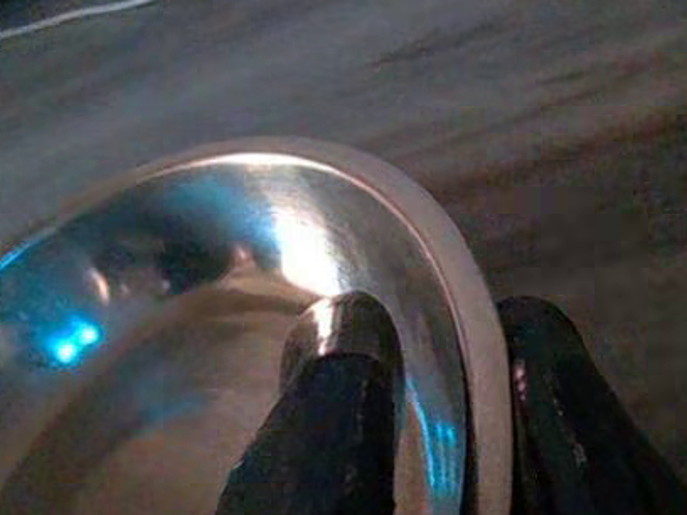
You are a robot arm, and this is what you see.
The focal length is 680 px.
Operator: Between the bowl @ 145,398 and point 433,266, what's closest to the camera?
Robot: Point 433,266.
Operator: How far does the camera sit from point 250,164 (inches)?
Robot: Around 5.9 inches.
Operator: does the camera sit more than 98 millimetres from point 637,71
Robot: Yes.
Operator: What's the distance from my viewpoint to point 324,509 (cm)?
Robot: Around 6.0 centimetres.
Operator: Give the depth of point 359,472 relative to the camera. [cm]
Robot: Around 6.4 centimetres.
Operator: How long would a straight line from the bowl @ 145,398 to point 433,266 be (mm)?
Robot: Around 90 millimetres.
